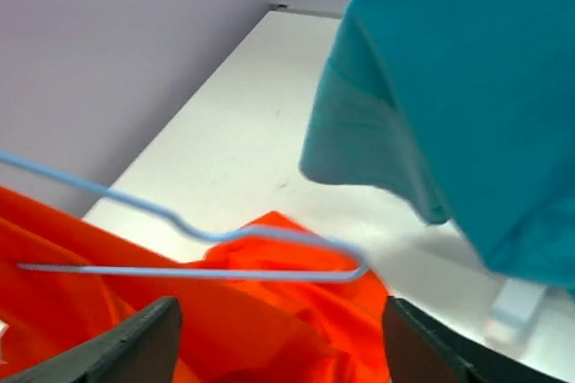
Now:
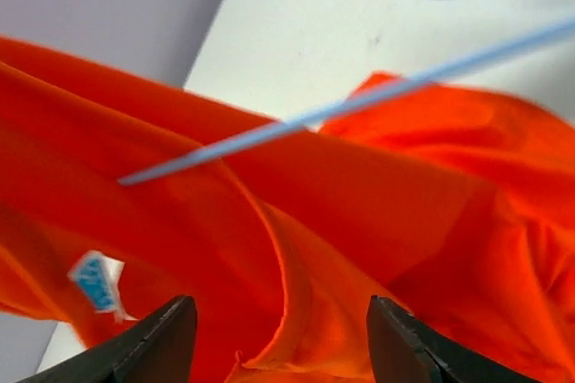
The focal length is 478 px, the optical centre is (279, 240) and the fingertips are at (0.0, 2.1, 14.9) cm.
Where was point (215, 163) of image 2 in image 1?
[98, 275]
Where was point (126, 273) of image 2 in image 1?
[9, 332]
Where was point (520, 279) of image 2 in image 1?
out of view
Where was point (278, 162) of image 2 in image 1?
[147, 284]
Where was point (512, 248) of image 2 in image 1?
[323, 372]
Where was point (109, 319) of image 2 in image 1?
out of view
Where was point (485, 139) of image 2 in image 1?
[331, 286]
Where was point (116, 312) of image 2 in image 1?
out of view
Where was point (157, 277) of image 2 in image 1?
[34, 337]
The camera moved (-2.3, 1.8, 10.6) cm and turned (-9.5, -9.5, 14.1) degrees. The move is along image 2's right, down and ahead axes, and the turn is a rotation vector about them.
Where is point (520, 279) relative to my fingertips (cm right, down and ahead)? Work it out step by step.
Same point in image 1: out of view, so can't triangulate
Depth: about 28.4 cm
Right of the camera = (x - centre x) * depth / focal length = (520 - 279) * 28.4 / 478 = 14.3 cm
Down from the camera = (y - centre y) * depth / focal length = (279 - 240) * 28.4 / 478 = 2.3 cm
Offset = (right, down, depth) - fingertips = (14.3, 2.3, 28.4) - (0.0, 2.1, 14.9) = (14.3, 0.2, 13.5) cm
Is that point where the fingertips would close? no
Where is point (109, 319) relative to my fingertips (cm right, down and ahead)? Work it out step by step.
Same point in image 1: out of view, so can't triangulate
Depth: about 18.0 cm
Right of the camera = (x - centre x) * depth / focal length = (109 - 279) * 18.0 / 478 = -6.4 cm
Down from the camera = (y - centre y) * depth / focal length = (319 - 240) * 18.0 / 478 = 3.0 cm
Offset = (right, down, depth) - fingertips = (-6.4, 3.0, 18.0) - (0.0, 2.1, 14.9) = (-6.4, 0.9, 3.1) cm
Is that point where the fingertips would close? no
